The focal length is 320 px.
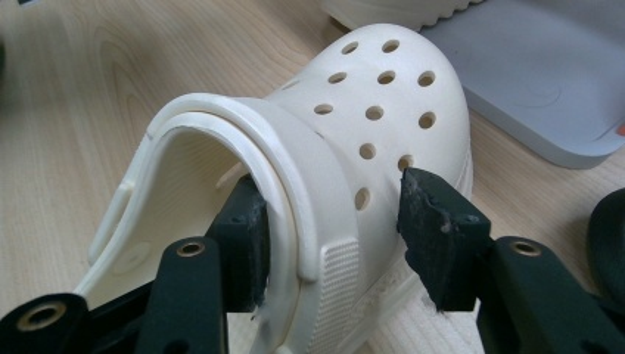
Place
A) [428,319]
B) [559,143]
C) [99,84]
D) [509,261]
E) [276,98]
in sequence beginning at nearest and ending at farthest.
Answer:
[509,261] < [276,98] < [428,319] < [559,143] < [99,84]

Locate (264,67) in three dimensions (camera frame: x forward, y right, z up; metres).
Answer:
(0.250, -0.037, 0.086)

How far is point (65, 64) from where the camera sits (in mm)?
285

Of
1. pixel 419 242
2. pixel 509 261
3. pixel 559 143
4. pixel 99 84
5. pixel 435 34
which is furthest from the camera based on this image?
pixel 99 84

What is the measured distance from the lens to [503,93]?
0.196 m

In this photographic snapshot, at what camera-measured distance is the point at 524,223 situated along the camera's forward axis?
6.44 inches

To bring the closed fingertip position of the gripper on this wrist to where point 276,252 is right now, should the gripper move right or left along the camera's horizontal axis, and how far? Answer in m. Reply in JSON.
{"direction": "left", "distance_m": 0.017}

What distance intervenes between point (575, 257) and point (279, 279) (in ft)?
0.506

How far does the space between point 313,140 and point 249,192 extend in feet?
0.071

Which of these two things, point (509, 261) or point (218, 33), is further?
point (218, 33)

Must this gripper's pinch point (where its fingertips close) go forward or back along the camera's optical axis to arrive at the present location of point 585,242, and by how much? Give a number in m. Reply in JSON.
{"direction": "forward", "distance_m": 0.029}

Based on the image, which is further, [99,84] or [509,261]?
[99,84]

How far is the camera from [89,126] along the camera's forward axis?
240mm

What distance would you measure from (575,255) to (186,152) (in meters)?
0.180

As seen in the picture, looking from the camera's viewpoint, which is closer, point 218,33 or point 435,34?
point 435,34

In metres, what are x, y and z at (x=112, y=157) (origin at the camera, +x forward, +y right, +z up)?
(0.221, -0.138, 0.014)

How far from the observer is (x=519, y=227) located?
16.3cm

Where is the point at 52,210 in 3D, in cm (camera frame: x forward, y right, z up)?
(20.4, -16.6, -2.2)

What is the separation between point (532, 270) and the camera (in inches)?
2.32

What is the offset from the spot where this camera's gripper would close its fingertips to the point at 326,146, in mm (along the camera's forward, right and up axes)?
(-25, -5, 15)

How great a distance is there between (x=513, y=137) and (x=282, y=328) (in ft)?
0.592

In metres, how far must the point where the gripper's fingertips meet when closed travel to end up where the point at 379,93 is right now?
0.041

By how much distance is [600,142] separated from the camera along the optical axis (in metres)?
0.169

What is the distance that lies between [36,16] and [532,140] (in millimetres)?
465

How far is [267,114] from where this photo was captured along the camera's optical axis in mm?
84

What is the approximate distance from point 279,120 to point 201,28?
9.92 inches

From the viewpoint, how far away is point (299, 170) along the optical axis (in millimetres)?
78
